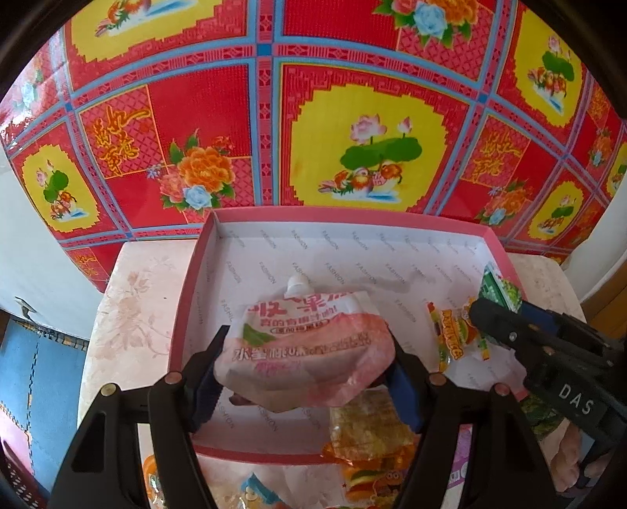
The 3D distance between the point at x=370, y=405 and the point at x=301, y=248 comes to 0.136 m.
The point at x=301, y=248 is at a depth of 0.202 m.
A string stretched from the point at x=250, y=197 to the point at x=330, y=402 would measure 0.152 m.
